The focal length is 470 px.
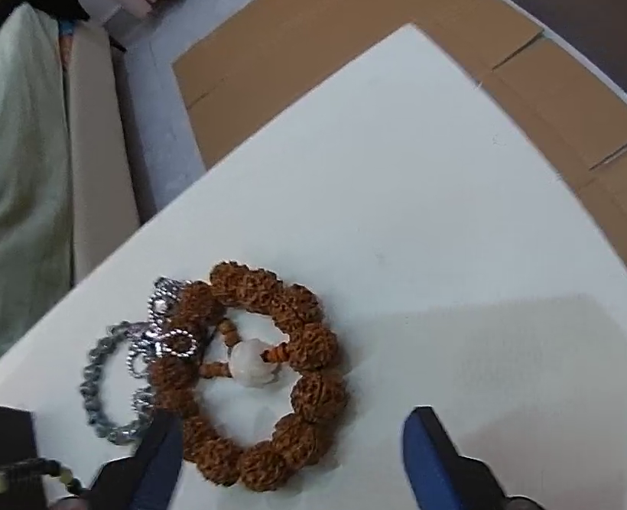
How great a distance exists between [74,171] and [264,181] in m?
0.639

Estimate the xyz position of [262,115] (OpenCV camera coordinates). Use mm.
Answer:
(-100, -283, 925)

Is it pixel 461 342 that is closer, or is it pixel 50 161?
pixel 461 342

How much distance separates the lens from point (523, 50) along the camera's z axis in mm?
684

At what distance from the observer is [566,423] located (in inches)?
4.80

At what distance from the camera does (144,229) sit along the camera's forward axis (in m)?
0.257

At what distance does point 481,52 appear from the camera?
72.3 cm

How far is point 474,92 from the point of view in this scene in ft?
0.586

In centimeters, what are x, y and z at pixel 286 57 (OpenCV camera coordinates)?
(-5.4, -43.0, 96.2)

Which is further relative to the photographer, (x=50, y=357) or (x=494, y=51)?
(x=494, y=51)

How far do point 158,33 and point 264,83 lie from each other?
0.641 metres

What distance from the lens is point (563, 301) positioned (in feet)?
0.444

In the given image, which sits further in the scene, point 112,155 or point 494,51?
point 112,155

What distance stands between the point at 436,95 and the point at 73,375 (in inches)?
9.69

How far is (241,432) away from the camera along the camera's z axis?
0.180m

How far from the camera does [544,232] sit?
14.6 centimetres

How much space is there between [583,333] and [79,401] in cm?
25.2

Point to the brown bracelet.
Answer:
(320, 339)
